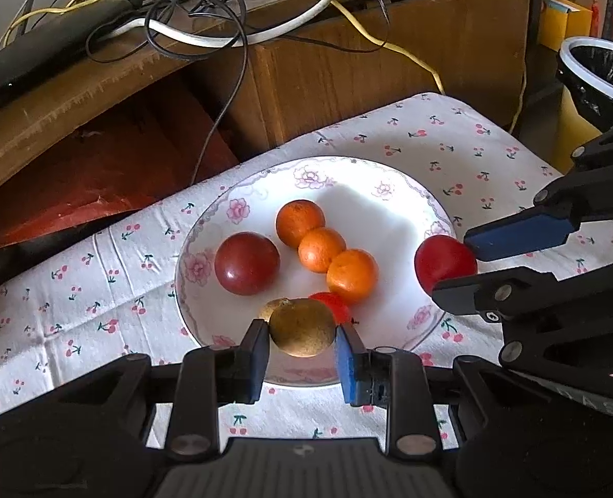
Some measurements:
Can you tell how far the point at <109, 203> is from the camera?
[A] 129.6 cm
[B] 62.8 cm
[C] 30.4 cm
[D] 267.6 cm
[C]

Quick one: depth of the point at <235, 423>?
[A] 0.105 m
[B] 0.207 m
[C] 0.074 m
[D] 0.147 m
[B]

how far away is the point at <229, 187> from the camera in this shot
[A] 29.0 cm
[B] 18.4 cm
[A]

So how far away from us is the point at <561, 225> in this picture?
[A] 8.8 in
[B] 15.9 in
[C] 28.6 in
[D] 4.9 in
[D]

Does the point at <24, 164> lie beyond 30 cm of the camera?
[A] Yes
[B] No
[B]

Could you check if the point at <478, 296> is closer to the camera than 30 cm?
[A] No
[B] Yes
[B]

